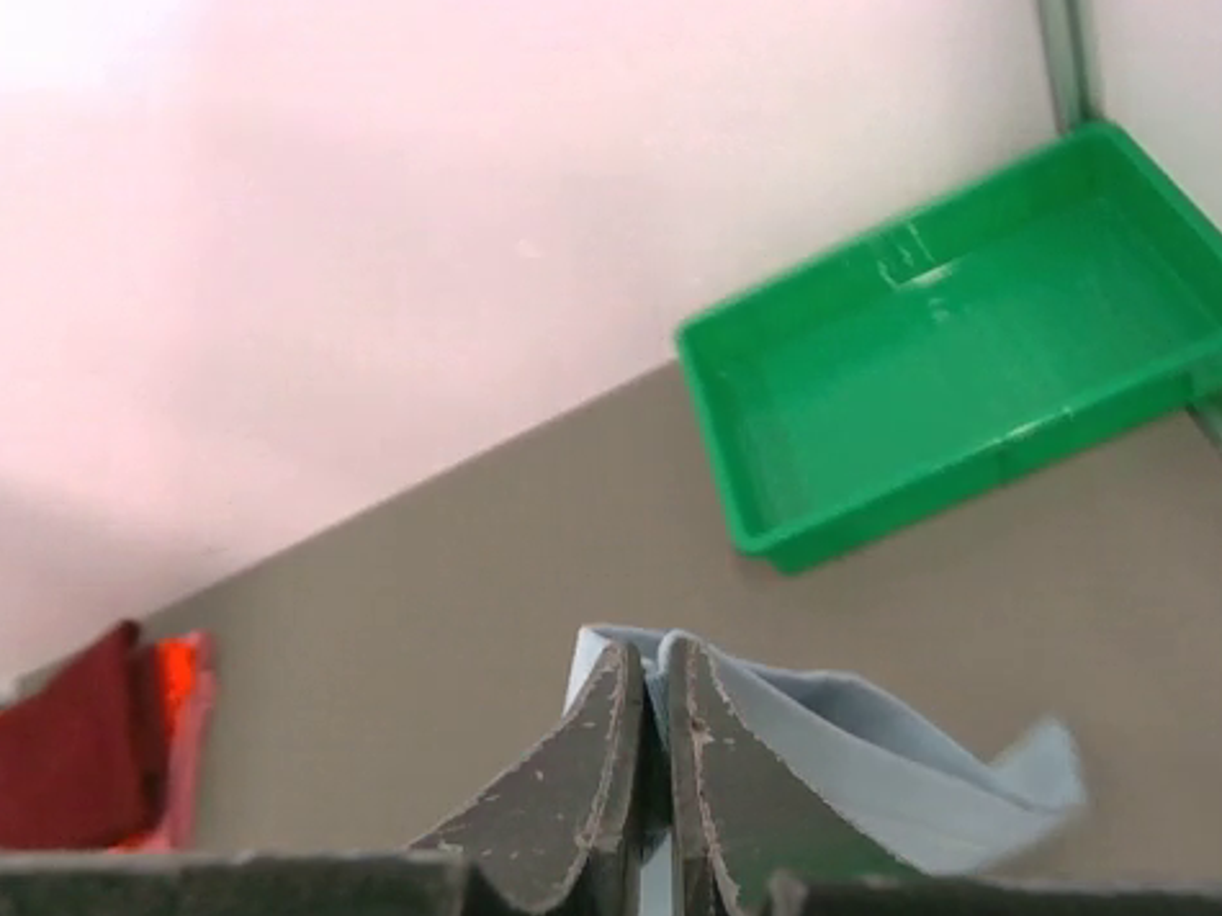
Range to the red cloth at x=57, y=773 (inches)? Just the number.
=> 33.9
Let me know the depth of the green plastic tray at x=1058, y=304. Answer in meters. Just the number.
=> 0.758
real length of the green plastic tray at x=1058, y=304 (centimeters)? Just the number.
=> 37.1
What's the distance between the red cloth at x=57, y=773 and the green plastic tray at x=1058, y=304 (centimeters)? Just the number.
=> 91.3
